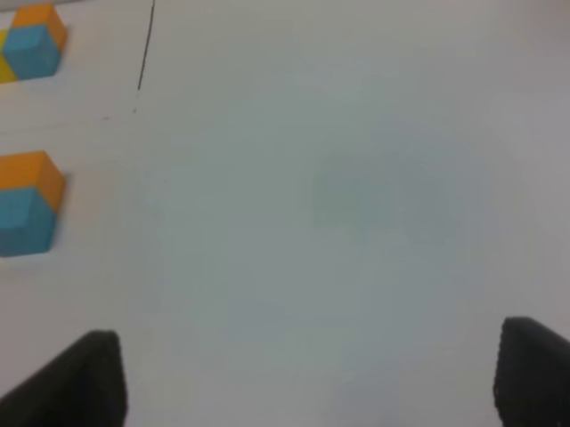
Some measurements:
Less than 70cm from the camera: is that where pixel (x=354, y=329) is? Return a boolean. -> true
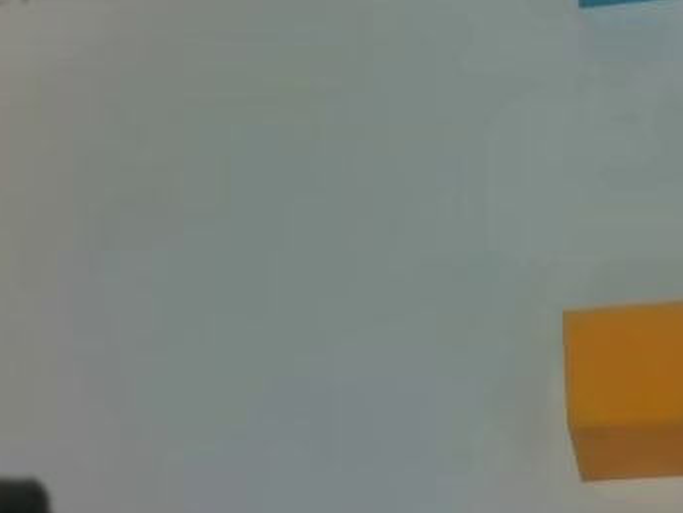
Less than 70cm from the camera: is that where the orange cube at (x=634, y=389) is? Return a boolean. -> true
